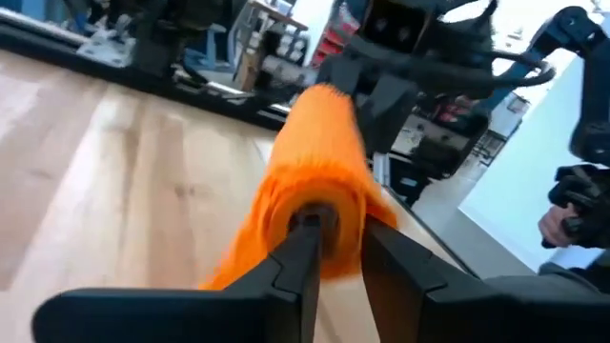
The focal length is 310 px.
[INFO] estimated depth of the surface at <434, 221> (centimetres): 275.5
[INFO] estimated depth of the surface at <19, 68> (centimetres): 32.8
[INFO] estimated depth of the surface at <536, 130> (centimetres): 295.1
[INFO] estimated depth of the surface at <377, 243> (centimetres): 8.0
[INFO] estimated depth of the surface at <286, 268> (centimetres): 6.6
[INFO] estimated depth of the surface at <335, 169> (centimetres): 9.9
